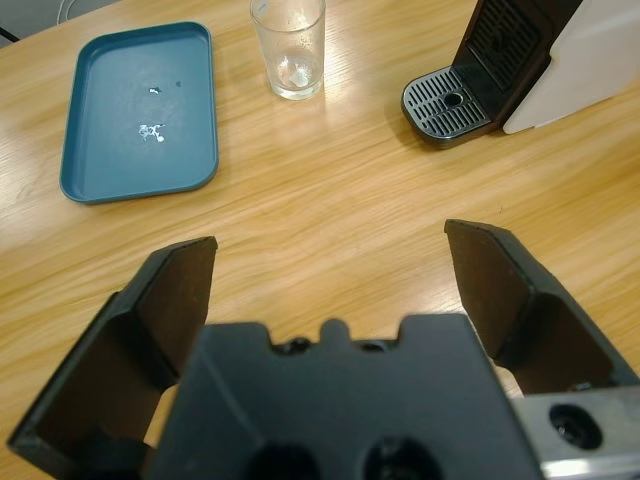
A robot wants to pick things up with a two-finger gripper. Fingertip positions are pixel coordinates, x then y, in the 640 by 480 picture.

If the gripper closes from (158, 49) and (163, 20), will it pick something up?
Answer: Yes

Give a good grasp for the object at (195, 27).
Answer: [[64, 121], [87, 116]]

